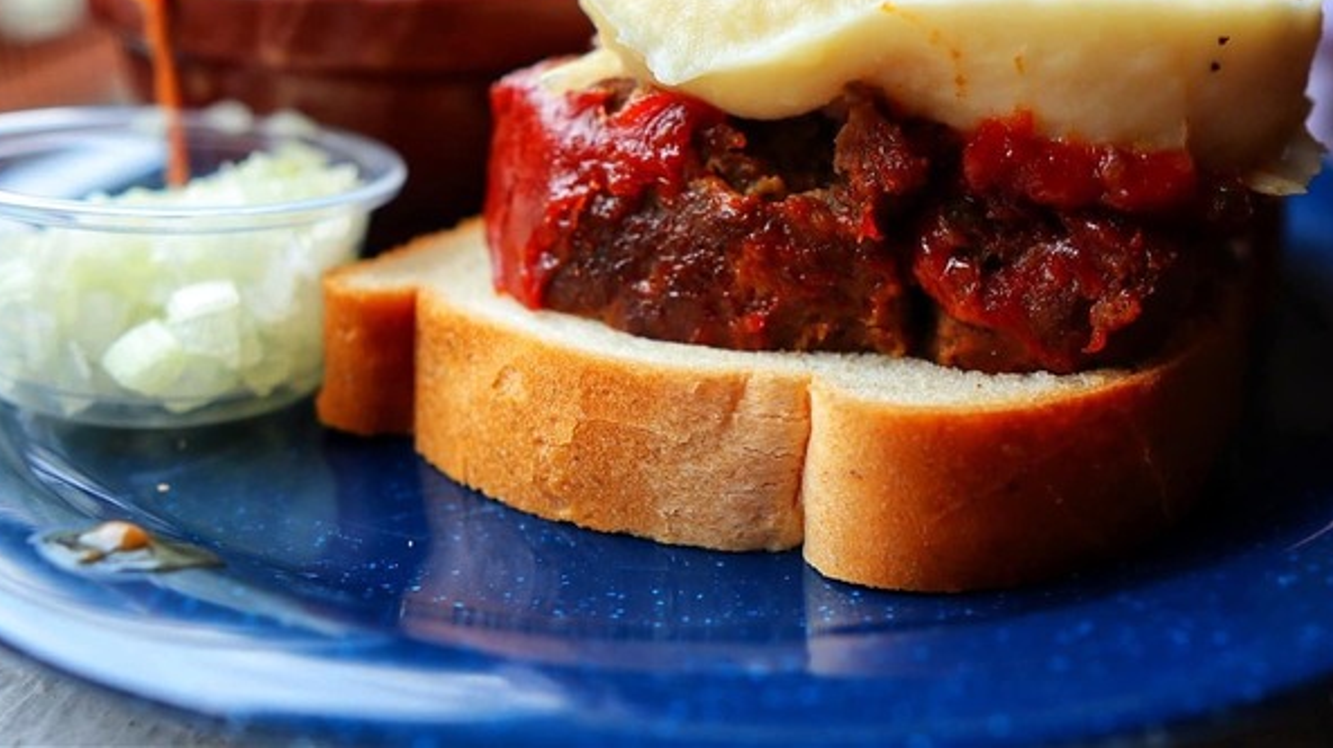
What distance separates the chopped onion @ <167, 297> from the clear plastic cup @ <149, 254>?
About 0.7 centimeters.
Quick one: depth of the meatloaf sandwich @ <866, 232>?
About 23.9 centimeters.
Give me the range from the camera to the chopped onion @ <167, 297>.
About 27.2 centimeters.
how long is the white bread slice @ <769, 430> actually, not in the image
About 11.8 centimeters.
